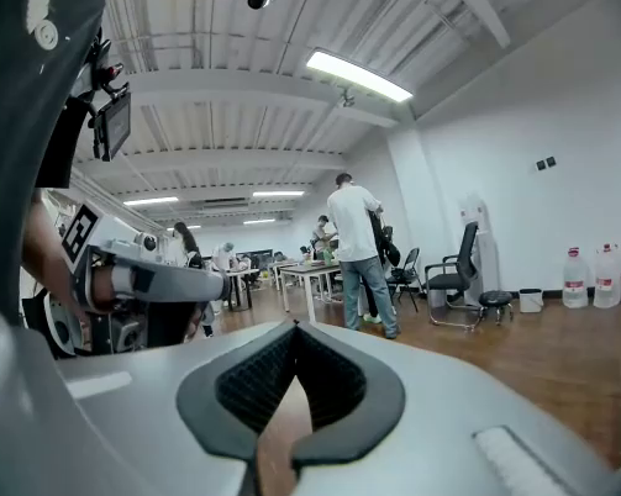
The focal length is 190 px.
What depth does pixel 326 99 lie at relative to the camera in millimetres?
1747

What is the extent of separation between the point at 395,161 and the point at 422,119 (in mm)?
720

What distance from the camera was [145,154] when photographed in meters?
2.239

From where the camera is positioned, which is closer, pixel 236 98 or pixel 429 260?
pixel 236 98

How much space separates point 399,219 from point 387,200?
391 millimetres

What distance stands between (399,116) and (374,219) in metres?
1.693

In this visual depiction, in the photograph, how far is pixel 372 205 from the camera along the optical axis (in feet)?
5.478

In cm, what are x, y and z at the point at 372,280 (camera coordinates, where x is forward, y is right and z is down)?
(169.3, 57.4, 30.7)

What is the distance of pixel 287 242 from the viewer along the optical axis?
4973 mm

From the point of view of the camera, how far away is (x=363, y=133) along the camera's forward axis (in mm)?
2973

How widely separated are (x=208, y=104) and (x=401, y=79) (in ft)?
8.190

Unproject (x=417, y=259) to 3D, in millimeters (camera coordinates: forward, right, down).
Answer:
(2443, 1510, 180)

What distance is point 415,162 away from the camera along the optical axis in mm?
2185

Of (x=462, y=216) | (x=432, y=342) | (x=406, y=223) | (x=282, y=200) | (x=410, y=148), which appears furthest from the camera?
(x=282, y=200)

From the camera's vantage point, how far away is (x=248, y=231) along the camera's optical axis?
4704mm

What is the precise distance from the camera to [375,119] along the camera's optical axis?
6.899 ft

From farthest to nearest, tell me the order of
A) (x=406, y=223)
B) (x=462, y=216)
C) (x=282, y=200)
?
(x=282, y=200) > (x=406, y=223) > (x=462, y=216)

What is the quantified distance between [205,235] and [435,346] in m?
4.889

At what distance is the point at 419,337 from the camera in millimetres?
1505

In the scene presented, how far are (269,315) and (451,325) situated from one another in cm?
249.9

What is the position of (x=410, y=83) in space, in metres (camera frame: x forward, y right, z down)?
(1.770, 1.373, -2.139)

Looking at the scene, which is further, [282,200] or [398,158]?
[282,200]

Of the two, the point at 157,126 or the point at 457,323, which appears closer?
the point at 457,323
